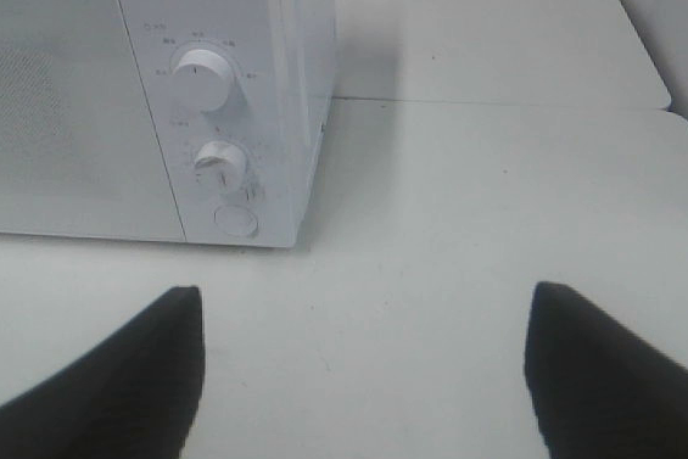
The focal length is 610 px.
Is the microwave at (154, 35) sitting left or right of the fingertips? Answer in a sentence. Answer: To line up with the microwave at (154, 35), the gripper must shift left.
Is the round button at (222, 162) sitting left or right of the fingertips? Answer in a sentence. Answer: To line up with the round button at (222, 162), the gripper must shift left.
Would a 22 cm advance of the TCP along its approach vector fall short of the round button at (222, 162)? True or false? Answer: true
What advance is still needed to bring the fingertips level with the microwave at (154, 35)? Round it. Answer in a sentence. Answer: The fingertips would draw level with the microwave at (154, 35) after a forward move of 0.29 m.
